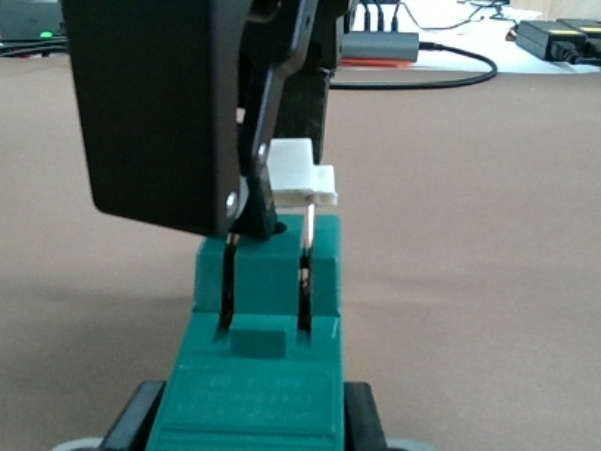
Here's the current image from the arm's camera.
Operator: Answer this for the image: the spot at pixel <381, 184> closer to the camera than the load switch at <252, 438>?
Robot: no
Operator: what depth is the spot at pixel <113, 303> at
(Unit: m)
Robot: 0.221 m, roughly.
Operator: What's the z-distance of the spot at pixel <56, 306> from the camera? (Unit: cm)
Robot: Depth: 21.9 cm.
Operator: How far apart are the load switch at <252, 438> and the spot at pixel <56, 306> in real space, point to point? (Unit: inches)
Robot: approx 5.0 in
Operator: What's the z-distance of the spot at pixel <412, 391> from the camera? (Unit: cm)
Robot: Close to 18.0 cm.
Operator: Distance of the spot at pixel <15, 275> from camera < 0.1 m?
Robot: no
